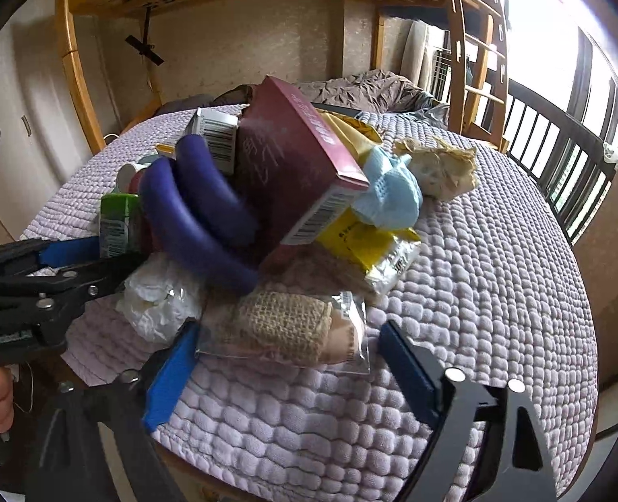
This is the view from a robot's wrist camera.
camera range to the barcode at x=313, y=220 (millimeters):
118
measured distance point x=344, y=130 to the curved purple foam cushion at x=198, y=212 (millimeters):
114
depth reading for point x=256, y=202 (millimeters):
140
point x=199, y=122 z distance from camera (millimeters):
134
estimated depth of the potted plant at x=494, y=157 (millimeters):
No potted plant visible.
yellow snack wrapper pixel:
x=368, y=248
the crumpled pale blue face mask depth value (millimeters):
135
